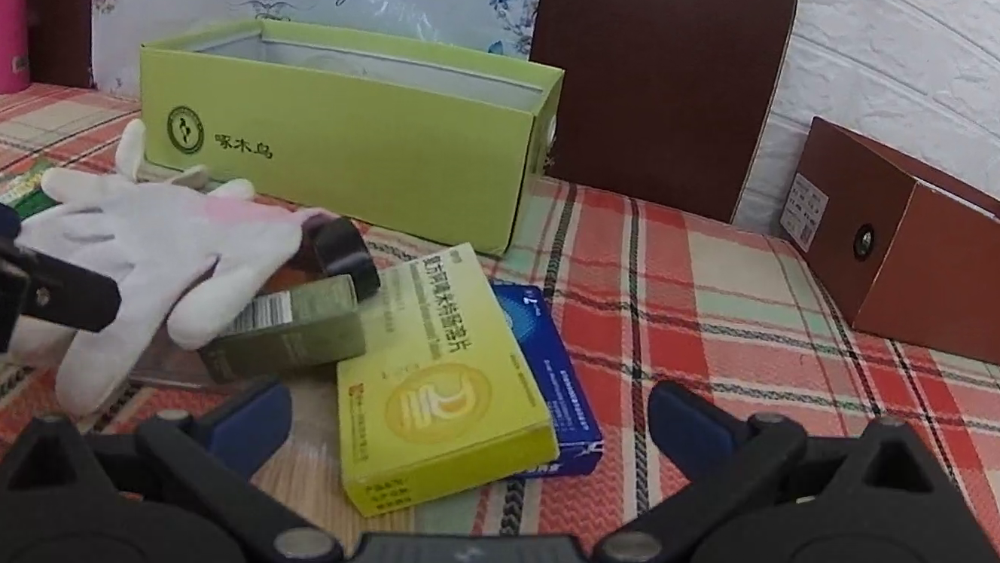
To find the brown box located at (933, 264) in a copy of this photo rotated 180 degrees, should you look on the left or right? left
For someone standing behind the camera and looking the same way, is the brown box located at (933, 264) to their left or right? right
